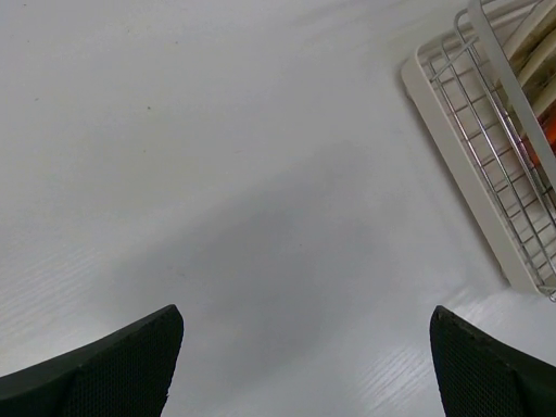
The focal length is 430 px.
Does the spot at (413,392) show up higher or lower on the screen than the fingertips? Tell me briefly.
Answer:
The spot at (413,392) is lower in the camera image.
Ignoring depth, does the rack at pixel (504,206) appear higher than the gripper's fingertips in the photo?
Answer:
Yes.
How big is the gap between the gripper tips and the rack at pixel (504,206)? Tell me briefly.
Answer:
Looks like 38.3 cm.
